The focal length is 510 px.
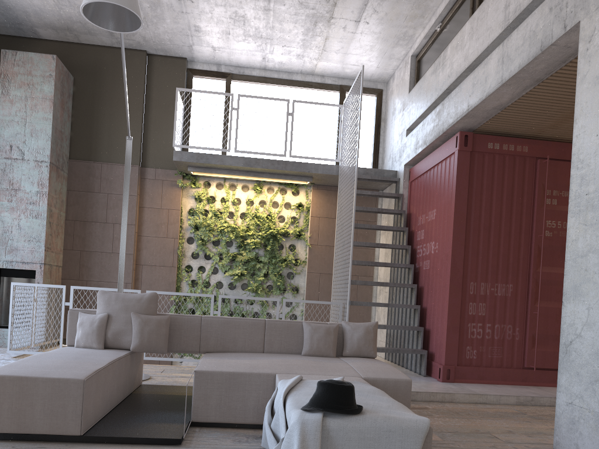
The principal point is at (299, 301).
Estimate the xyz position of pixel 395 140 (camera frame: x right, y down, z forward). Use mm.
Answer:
(1640, -2758, 8742)

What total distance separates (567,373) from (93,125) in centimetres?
818

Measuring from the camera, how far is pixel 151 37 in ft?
27.4

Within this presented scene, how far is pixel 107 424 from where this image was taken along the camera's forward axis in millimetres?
3604

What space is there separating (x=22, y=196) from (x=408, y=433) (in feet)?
24.8

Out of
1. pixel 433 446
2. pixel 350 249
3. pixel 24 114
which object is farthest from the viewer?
pixel 24 114

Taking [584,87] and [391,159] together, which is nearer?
[584,87]

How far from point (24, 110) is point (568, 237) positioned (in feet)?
25.5

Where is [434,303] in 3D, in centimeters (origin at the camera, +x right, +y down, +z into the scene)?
(180, 2, 683)

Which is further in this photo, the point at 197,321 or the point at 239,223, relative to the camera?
the point at 239,223

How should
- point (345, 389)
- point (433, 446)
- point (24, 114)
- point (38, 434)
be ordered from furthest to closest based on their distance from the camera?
point (24, 114)
point (433, 446)
point (38, 434)
point (345, 389)

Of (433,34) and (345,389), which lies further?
(433,34)

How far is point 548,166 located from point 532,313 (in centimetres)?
182

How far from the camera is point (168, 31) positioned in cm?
812

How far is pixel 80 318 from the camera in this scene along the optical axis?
475 centimetres

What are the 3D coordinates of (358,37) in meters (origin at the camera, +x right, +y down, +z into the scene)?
(0.92, -4.10, 7.94)

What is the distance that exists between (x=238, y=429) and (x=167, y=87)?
719 centimetres

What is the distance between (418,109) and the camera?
300 inches

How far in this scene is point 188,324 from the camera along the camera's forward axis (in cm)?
494

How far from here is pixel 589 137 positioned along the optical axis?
369 cm

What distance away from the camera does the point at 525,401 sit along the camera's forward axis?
5.64m

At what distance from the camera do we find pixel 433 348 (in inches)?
266

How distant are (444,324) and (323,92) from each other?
5283mm
